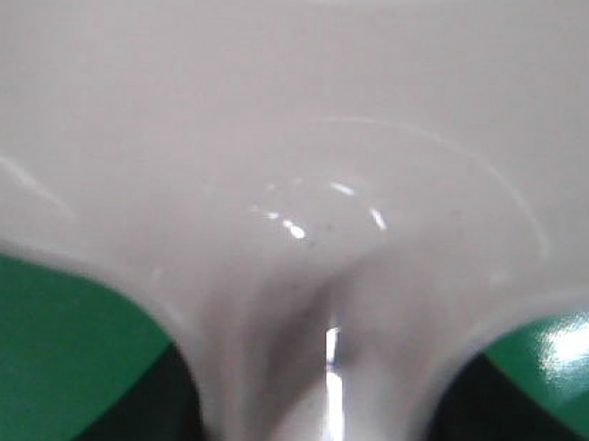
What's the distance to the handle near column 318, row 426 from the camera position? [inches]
I'd estimate 4 inches.
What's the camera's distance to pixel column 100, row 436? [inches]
Depth: 3 inches.
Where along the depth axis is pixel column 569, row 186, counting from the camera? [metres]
Roughly 0.11 metres.
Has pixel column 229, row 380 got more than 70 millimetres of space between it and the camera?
Yes
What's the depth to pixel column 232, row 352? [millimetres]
Roughly 105 millimetres.
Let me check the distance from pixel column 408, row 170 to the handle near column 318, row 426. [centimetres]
They're about 4 centimetres apart.
